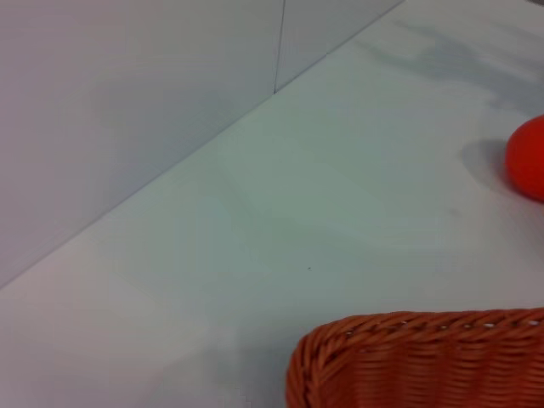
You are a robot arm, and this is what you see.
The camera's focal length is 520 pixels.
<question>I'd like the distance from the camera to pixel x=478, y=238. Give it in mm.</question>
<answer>432 millimeters.</answer>
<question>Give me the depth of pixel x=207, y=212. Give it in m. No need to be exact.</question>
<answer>About 0.42 meters from the camera.</answer>
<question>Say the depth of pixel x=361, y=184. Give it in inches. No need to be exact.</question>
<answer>It's 18 inches away.</answer>
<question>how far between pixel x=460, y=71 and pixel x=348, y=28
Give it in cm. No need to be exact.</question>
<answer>Just about 14 centimeters.</answer>
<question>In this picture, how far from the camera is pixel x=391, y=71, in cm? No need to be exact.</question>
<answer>Close to 59 centimeters.</answer>
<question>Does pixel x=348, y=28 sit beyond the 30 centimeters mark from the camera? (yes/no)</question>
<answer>yes</answer>
